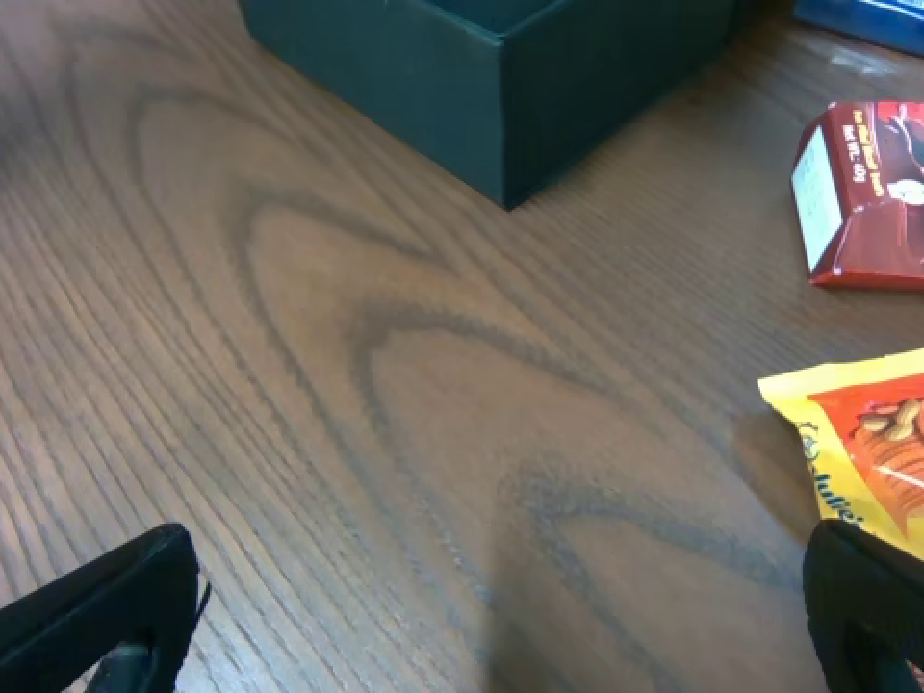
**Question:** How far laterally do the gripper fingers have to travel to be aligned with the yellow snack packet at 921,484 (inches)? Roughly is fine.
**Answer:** Right 5 in

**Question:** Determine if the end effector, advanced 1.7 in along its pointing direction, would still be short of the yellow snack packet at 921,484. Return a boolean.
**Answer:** True

